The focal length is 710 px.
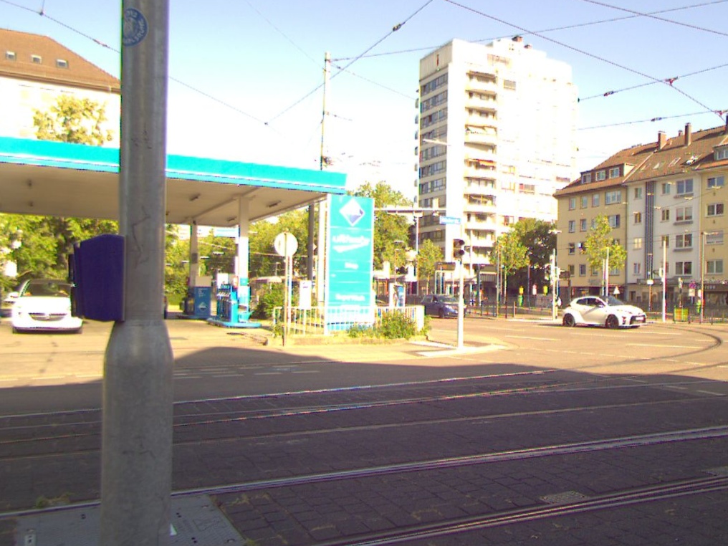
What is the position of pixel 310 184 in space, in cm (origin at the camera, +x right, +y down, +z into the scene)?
(-173, -283, 2412)

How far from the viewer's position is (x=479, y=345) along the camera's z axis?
1849cm

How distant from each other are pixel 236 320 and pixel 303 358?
11133mm

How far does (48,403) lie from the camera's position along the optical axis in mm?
8451

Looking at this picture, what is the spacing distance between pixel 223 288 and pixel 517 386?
18783 millimetres

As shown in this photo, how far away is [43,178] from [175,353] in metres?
12.9

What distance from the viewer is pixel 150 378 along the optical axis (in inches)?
446

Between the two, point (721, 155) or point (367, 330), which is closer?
point (367, 330)

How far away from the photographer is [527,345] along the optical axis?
1853cm

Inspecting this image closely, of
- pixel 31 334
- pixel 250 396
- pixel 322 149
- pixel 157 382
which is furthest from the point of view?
pixel 322 149

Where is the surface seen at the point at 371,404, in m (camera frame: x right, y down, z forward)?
(0.10, 1.46, 8.13)

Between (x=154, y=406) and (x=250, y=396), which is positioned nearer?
(x=154, y=406)

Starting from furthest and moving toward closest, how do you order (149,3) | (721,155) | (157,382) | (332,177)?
(721,155) → (332,177) → (157,382) → (149,3)

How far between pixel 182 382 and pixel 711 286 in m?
71.3

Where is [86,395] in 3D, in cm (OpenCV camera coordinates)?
(-345, 148, 930)

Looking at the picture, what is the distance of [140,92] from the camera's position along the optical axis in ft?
5.52

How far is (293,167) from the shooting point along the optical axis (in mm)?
23832

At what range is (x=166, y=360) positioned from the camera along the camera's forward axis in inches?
572

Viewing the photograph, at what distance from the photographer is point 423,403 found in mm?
8266

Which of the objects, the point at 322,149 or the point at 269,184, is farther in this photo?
the point at 322,149

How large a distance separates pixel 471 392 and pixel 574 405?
5.12 ft

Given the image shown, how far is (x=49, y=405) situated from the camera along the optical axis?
8.29m

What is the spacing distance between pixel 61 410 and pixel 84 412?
0.24 meters
